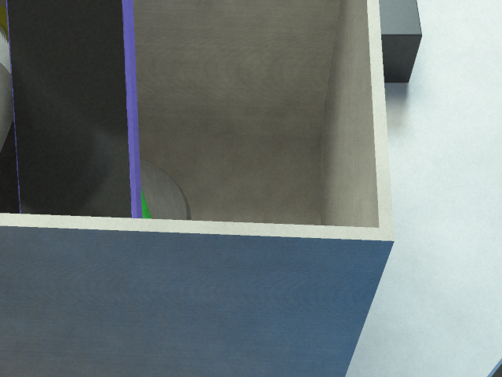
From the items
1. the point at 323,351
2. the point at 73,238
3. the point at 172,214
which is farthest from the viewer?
the point at 172,214

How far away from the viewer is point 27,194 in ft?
1.290

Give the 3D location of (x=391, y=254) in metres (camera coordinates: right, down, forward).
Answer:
(0.091, 0.043, 0.507)

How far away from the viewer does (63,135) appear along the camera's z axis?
38.0 centimetres

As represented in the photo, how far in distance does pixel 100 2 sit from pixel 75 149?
0.071 meters

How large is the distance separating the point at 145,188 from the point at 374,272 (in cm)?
21.9

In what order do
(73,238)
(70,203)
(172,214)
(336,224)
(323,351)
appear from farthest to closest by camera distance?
1. (172,214)
2. (336,224)
3. (70,203)
4. (323,351)
5. (73,238)

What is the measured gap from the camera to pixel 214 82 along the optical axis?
50.3 centimetres

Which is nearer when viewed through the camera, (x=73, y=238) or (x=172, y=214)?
(x=73, y=238)

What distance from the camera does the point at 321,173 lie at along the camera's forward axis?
52.1 centimetres

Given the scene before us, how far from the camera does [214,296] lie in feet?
1.019

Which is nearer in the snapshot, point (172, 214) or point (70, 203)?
point (70, 203)

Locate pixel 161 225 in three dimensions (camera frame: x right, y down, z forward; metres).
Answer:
(-0.031, 0.013, 0.267)

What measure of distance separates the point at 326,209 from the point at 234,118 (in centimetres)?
10.3

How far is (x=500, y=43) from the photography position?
603 mm

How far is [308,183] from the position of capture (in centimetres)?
53.1

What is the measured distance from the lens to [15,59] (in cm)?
38.5

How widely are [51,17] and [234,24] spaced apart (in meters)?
0.121

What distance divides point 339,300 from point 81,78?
16.4cm

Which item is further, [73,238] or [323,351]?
[323,351]

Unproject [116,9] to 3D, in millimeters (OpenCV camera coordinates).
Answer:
(-62, -83, 360)

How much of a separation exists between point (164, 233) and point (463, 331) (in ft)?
0.911

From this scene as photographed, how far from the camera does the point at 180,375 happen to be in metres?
0.399
